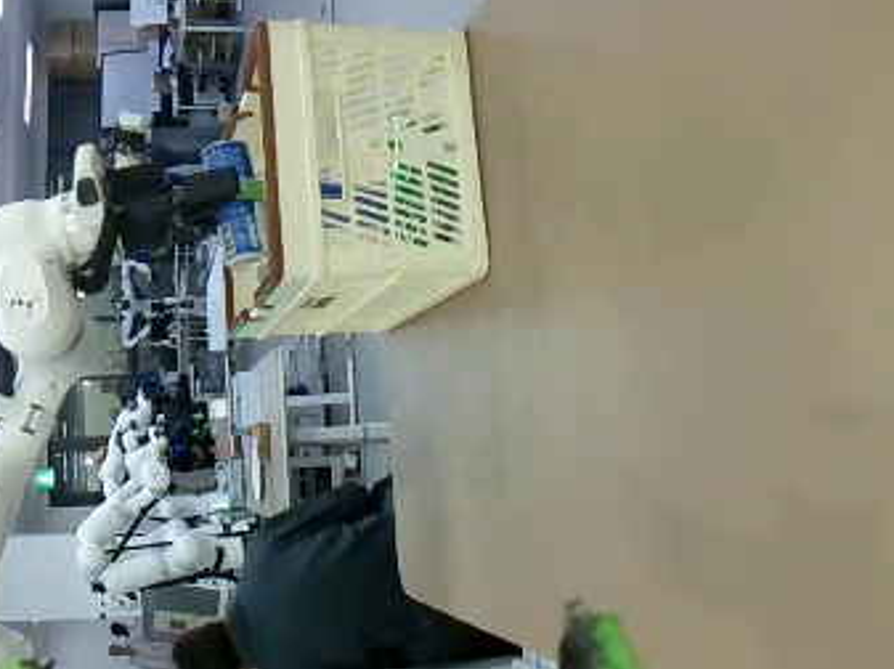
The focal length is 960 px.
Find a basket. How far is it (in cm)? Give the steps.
Position in the image: (364, 152)
Edges: (265, 179), (478, 181)
Size in the image = sqrt((478 - 265)^2 + (181 - 179)^2) = 213 px
Real size ≈ 20.1 cm
Distance = focal length * real size / size in the image = 960 * 20.1 / 213 = 90.6 cm
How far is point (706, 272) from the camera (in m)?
0.537
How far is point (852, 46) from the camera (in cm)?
39.3
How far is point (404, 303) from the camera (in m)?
1.025
